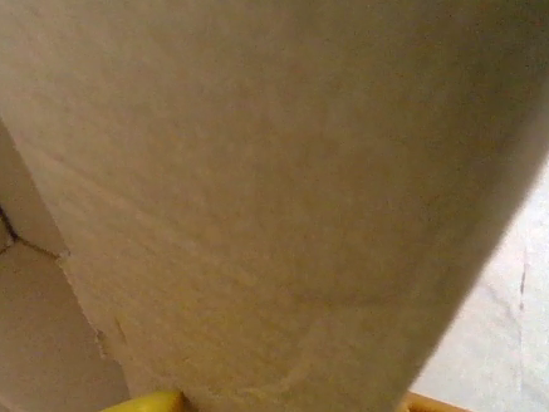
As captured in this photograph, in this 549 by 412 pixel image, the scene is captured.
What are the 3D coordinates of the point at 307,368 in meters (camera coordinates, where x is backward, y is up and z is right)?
(-0.061, -0.020, 0.004)

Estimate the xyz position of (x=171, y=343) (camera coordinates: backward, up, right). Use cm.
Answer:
(-7.8, -2.2, -1.7)

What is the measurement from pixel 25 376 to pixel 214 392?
113 mm

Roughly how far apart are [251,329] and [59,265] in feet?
0.495

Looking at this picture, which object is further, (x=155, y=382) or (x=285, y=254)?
(x=155, y=382)

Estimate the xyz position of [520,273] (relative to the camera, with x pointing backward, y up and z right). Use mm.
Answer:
(-194, -27, 97)

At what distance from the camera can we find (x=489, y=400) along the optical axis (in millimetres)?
161

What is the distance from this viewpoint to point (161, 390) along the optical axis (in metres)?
0.094

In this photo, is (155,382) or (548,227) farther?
(548,227)

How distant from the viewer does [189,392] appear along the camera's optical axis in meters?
0.086

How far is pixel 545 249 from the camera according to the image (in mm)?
202

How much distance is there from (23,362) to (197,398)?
0.356ft

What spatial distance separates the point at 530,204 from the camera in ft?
0.716

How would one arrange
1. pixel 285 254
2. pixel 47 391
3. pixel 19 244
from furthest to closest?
1. pixel 19 244
2. pixel 47 391
3. pixel 285 254

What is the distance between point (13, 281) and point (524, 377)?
189mm

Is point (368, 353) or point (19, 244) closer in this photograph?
point (368, 353)

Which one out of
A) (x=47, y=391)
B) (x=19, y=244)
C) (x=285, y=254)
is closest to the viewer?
(x=285, y=254)

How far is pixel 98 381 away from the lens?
161mm

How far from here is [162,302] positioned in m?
0.072

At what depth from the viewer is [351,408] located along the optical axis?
6.1 cm

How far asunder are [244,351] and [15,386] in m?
0.130

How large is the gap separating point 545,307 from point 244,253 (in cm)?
17.1

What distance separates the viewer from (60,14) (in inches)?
1.90
